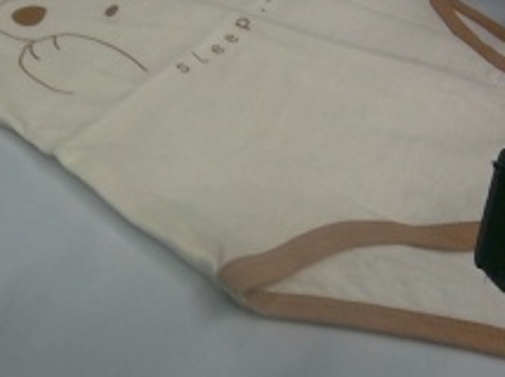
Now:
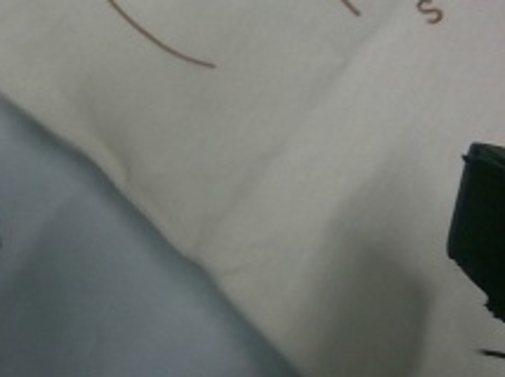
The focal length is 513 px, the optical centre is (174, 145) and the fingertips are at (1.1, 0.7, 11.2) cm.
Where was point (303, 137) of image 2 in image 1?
[110, 115]
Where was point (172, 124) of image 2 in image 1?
[49, 112]
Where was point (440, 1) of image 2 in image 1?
[189, 64]
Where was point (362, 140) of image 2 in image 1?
[138, 115]
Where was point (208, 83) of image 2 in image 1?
[69, 99]
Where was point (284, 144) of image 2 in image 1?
[100, 117]
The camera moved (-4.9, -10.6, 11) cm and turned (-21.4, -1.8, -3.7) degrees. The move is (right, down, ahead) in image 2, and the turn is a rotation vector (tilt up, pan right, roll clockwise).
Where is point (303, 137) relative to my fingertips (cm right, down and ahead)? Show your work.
In image 1: (110, 115)
Lens distortion: small
Without the rotation = (110, 115) rotated by (21.4, 1.8, 3.7) degrees = (130, -95)
Parallax in y = -95 - 137 = -232 px
Pixels from centre = -95 - 145 = -240 px
Depth = (focal length * move down - pixels from centre * move ahead) / parallax = (513 * (-10.6) - (-240) * 11) / (-232) = (-5437.8 - (-2640)) / (-232) = -2797.8 / (-232) = 12.1 cm
Right of the camera = (x - centre x) * depth / focal length = (303 - 174) * 12.1 / 513 = 3.0 cm
Down from the camera = (y - centre y) * depth / focal length = (137 - 145) * 12.1 / 513 = -0.2 cm
From the fingertips = (right, down, depth) - fingertips = (3.0, -0.2, 12.1) - (1.1, 0.7, 11.2) = (1.9, -0.9, 0.9) cm
Is that point where the fingertips would close? maybe
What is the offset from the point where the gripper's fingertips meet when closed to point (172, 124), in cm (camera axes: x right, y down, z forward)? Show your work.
In image 1: (49, 112)
Lens distortion: small
Without the rotation = (49, 112) rotated by (21.4, 1.8, 3.7) degrees = (63, -103)
Parallax in y = -103 - 124 = -227 px
Pixels from centre = -103 - 145 = -248 px
Depth = (focal length * move down - pixels from centre * move ahead) / parallax = (513 * (-10.6) - (-248) * 11) / (-227) = (-5437.8 - (-2728)) / (-227) = -2709.8 / (-227) = 11.9 cm
Right of the camera = (x - centre x) * depth / focal length = (172 - 174) * 11.9 / 513 = 0.0 cm
Down from the camera = (y - centre y) * depth / focal length = (124 - 145) * 11.9 / 513 = -0.5 cm
From the fingertips = (right, down, depth) - fingertips = (0.0, -0.5, 11.9) - (1.1, 0.7, 11.2) = (-1.1, -1.2, 0.7) cm
Is that point where the fingertips would close? maybe
